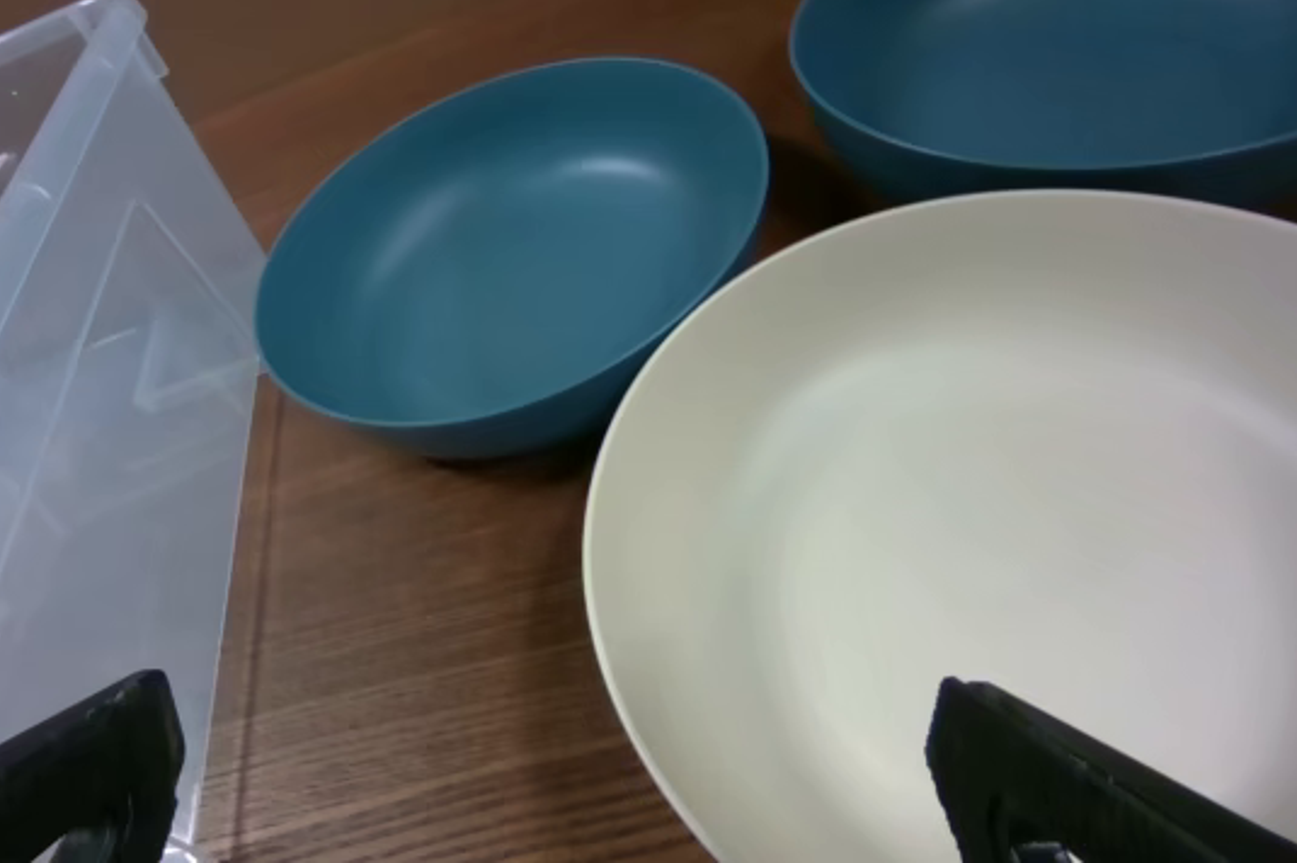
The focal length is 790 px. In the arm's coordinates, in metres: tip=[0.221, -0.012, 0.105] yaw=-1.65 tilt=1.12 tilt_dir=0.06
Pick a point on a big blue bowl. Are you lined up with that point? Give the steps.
Big blue bowl: at (510, 246)
Where the gripper would land, going straight down: (678, 833)
Gap right in the picture ~ -0.065 m
Gap up in the picture ~ 0.248 m
Picture right, in the arm's axes = (cos(yaw), sin(yaw)) = (cos(-1.65), sin(-1.65)) = (-0.079, -0.997)
Picture up, in the arm's axes = (-sin(yaw), cos(yaw)) = (0.997, -0.079)
Move = gap right * picture right + gap up * picture up = -0.065 * (-0.079, -0.997) + 0.248 * (0.997, -0.079) = (0.252, 0.045) m
New position = tip + move = (0.221, -0.012) + (0.252, 0.045) = (0.473, 0.033) m
Length of the move = sqrt(0.252**2 + 0.045**2) = 0.256 m
Lined up (within 0.02 m)? 0.256 >= 0.02, so no
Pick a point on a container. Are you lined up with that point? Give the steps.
Container: at (35, 255)
Where the gripper would land, going straight down: (678, 833)
Gap right in the picture ~ -0.148 m
Gap up in the picture ~ 0.129 m
Picture right, in the arm's axes = (cos(yaw), sin(yaw)) = (cos(-1.65), sin(-1.65)) = (-0.079, -0.997)
Picture up, in the arm's axes = (-sin(yaw), cos(yaw)) = (0.997, -0.079)
Move = gap right * picture right + gap up * picture up = -0.148 * (-0.079, -0.997) + 0.129 * (0.997, -0.079) = (0.140, 0.137) m
New position = tip + move = (0.221, -0.012) + (0.140, 0.137) = (0.361, 0.125) m
Length of the move = sqrt(0.140**2 + 0.137**2) = 0.196 m
Lined up (within 0.02 m)? 0.196 >= 0.02, so no
